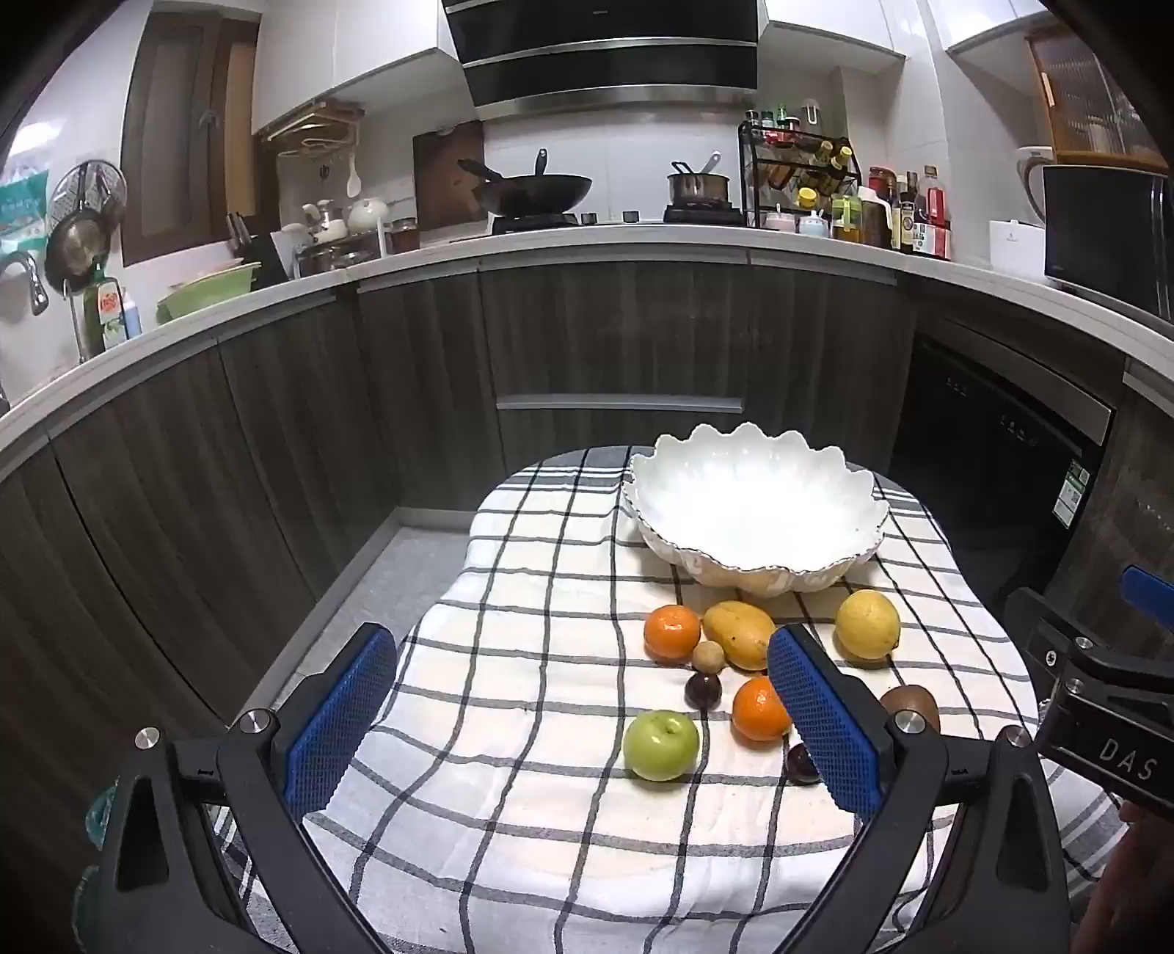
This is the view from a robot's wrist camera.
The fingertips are 0.193 metres off the tabletop.
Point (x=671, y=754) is 0.039 metres above the tabletop.
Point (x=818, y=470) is 0.048 metres above the tabletop.
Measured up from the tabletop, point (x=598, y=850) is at 0.000 metres.
